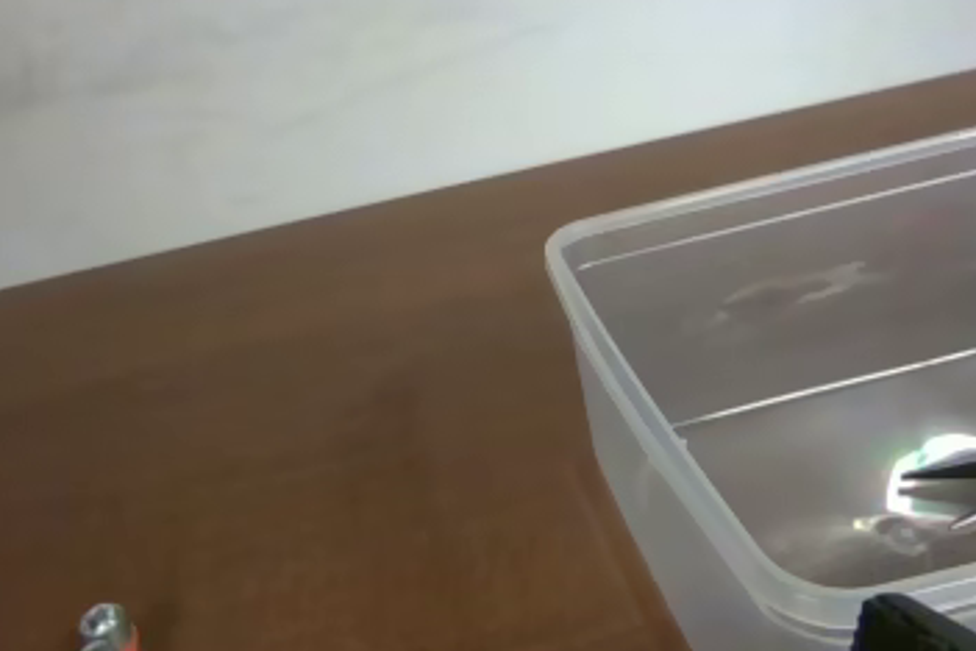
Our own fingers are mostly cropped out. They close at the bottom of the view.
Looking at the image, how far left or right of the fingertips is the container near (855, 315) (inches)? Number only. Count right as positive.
+7
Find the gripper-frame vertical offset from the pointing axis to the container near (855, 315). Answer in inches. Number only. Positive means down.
+3
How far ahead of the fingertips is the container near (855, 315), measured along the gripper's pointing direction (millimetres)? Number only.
254
